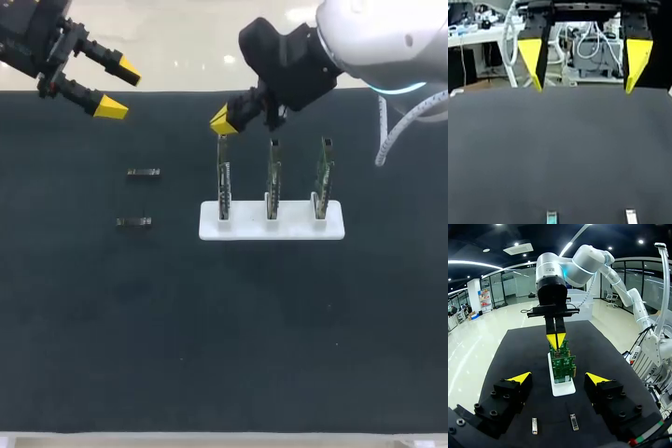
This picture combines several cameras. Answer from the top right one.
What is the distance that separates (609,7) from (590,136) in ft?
1.016

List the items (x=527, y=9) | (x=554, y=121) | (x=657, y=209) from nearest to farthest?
(x=527, y=9) → (x=657, y=209) → (x=554, y=121)

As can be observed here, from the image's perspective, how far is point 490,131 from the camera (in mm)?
516

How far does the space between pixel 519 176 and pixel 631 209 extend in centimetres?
19.5

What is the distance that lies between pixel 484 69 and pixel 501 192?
297.7 centimetres

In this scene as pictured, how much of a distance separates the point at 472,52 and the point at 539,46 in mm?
2461

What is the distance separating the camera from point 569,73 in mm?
2620

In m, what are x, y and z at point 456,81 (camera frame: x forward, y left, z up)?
(2.279, 1.053, 0.350)

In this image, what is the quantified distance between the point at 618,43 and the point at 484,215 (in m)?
2.372

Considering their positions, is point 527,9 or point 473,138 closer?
point 527,9

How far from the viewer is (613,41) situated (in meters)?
2.397

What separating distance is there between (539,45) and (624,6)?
0.285 ft

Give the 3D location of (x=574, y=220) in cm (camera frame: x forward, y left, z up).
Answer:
(31.0, -2.0, -15.1)

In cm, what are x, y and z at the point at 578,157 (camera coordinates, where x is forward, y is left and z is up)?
(42.9, -3.3, -8.2)

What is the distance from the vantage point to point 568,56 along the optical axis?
2.618 meters

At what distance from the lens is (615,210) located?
1.048 feet

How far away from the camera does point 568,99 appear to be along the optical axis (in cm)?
62.5

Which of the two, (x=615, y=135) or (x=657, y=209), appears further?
(x=615, y=135)

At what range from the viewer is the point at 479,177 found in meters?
0.394

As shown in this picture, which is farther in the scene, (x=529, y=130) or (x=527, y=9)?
(x=529, y=130)

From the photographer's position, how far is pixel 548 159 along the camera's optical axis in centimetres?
42.8

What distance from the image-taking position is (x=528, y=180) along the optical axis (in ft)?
1.258

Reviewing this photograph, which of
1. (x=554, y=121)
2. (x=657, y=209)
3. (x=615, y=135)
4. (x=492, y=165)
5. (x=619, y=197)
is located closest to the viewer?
(x=657, y=209)
